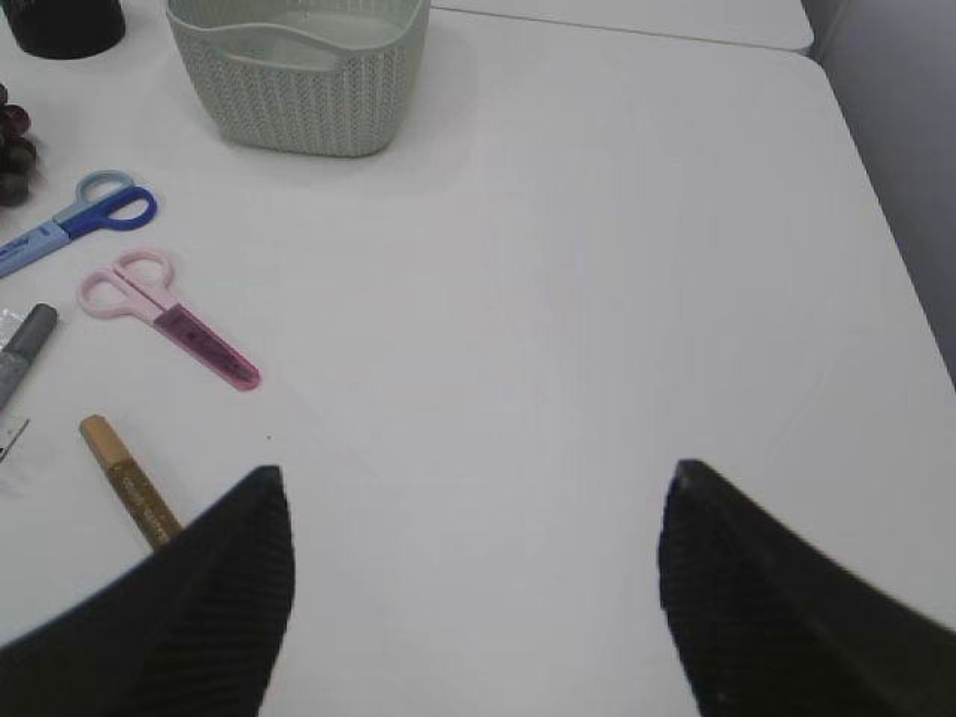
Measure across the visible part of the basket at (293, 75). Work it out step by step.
Real span ~ 13.8 cm
Edge pixels: (191, 78), (414, 78)
Span in the image = 414 - 191 = 223 px
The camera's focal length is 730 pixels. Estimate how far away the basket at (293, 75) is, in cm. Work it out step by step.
Distance from the camera = focal length * real span / span in the image = 730 * 13.8 / 223 = 45.2 cm
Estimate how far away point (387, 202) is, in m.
0.486
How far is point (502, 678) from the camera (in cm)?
31.4
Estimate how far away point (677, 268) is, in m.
0.474
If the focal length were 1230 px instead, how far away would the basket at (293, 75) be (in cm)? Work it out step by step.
Distance from the camera = focal length * real span / span in the image = 1230 * 13.8 / 223 = 76.1 cm
